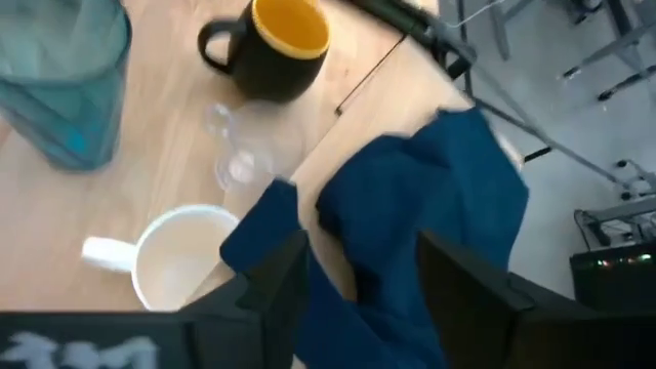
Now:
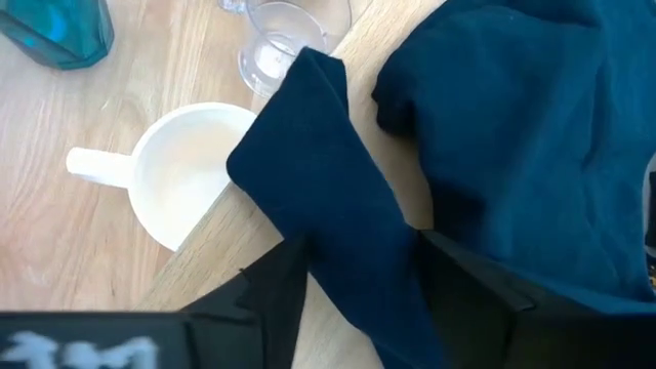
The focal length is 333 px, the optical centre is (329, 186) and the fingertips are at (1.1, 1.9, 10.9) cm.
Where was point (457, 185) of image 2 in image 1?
[367, 268]
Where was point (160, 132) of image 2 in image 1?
[161, 226]
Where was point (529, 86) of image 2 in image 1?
[411, 203]
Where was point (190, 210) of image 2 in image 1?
[177, 290]
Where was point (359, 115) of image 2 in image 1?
[306, 218]
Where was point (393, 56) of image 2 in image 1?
[328, 183]
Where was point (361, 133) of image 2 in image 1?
[308, 231]
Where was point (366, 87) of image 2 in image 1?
[311, 200]
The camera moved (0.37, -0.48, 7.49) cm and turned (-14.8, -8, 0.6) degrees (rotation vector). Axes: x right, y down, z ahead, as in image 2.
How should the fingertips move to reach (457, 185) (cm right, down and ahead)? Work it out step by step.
Same point in image 1: (367, 268)
Lens distortion: small
With the camera's turn undone = (367, 268) rotated by (14.8, 8, -0.6) degrees = (414, 181)
Shift in x = 414 - 457 = -43 px
Pixels from centre = 414 - 329 = 85 px
Depth = (focal length * move right - pixels from centre * move ahead) / shift = (333 * 0.37 - 85 * 7.49) / (-43) = (123.21 - 636.65) / (-43) = -513.44 / (-43) = 11.9 cm
Right of the camera = (x - centre x) * depth / focal length = (457 - 329) * 11.9 / 333 = 4.6 cm
Down from the camera = (y - centre y) * depth / focal length = (185 - 186) * 11.9 / 333 = 0.0 cm
From the fingertips = (right, down, depth) - fingertips = (4.6, 0.0, 11.9) - (1.1, 1.9, 10.9) = (3.5, -1.9, 1.0) cm
Between the fingers? no
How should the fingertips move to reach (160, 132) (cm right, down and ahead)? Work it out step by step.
Same point in image 1: (161, 226)
Lens distortion: small
With the camera's turn undone = (161, 226) rotated by (14.8, 8, -0.6) degrees = (216, 141)
Shift in x = 216 - 160 = 56 px
Pixels from centre = 216 - 329 = -113 px
Depth = (focal length * move right - pixels from centre * move ahead) / shift = (333 * 0.37 - (-113) * 7.49) / 56 = (123.21 - (-846.37)) / 56 = 969.58 / 56 = 17.3 cm
Right of the camera = (x - centre x) * depth / focal length = (160 - 329) * 17.3 / 333 = -8.8 cm
Down from the camera = (y - centre y) * depth / focal length = (132 - 186) * 17.3 / 333 = -2.8 cm
From the fingertips = (right, down, depth) - fingertips = (-8.8, -2.8, 17.3) - (1.1, 1.9, 10.9) = (-9.9, -4.7, 6.4) cm
Between the fingers? no
